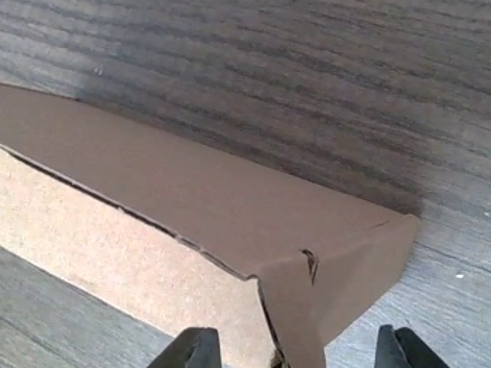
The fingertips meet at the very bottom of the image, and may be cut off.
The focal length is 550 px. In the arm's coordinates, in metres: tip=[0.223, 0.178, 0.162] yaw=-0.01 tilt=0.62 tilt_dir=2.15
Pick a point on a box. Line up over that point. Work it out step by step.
Box: at (185, 234)
Spot straight below the gripper: (425, 263)
Error right in the picture ≈ -0.028 m
Error up in the picture ≈ 0.021 m
Picture right, in the arm's axes = (cos(yaw), sin(yaw)) = (cos(-0.01), sin(-0.01)) = (1.000, -0.010)
Picture up, in the arm's axes = (-sin(yaw), cos(yaw)) = (0.010, 1.000)
Move = error right · picture right + error up · picture up = -0.028 · (1.000, -0.010) + 0.021 · (0.010, 1.000) = (-0.028, 0.021) m
Target = tip + move = (0.223, 0.178) + (-0.028, 0.021) = (0.195, 0.199) m
Length of the move = √((-0.028)² + 0.021²) = 0.035 m
Lined up already (within 0.02 m)? 0.035 ≥ 0.02, so no
